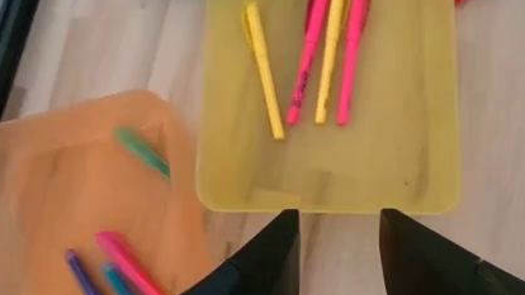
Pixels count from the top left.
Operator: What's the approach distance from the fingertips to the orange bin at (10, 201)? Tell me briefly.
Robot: I'd say 0.235 m.
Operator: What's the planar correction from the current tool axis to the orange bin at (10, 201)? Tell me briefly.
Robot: You'd move 0.277 m to the left and 0.106 m down.
